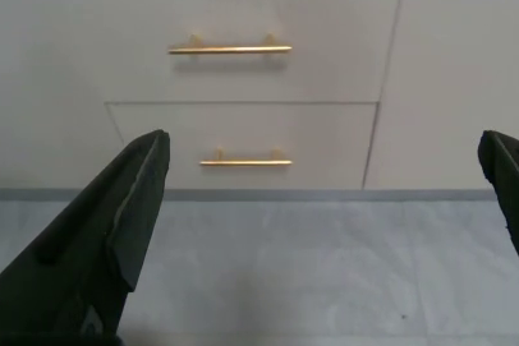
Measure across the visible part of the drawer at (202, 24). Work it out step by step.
True span ~ 41.4 cm
Endpoints: (63, 24), (391, 24)
Span in the image = 391 - 63 = 328 px
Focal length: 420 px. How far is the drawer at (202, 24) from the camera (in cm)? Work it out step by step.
Depth = focal length * true span / span in the image = 420 * 41.4 / 328 = 53.0 cm
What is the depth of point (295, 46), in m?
0.554
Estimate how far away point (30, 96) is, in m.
0.621
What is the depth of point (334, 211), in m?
0.804
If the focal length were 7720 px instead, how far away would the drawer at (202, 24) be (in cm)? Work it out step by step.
Depth = focal length * true span / span in the image = 7720 * 41.4 / 328 = 974.4 cm
